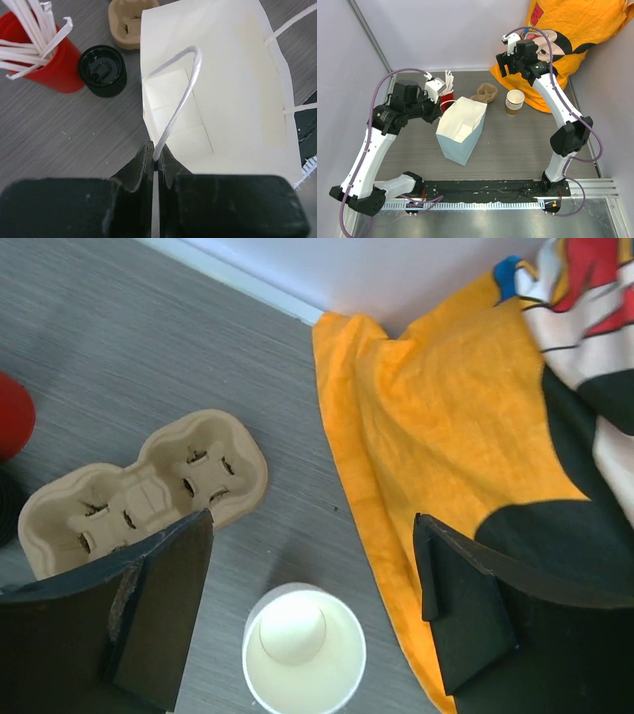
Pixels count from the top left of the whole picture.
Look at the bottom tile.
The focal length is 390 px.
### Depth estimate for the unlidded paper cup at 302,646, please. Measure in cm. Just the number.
27.7

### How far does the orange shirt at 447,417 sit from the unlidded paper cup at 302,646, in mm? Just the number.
211

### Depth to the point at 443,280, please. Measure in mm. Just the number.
379

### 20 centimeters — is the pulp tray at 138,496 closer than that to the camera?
nope

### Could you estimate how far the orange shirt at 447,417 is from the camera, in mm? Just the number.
318

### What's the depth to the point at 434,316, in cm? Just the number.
37.5

